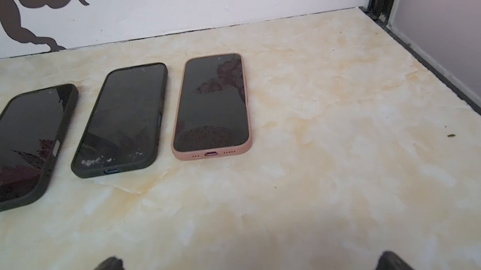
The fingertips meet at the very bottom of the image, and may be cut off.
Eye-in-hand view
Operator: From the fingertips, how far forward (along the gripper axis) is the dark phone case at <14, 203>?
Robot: Roughly 100 millimetres ahead of the tips.
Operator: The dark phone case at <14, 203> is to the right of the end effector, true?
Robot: nope
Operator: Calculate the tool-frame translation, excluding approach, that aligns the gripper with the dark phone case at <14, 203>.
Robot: You'd move 188 millimetres left and 64 millimetres down.
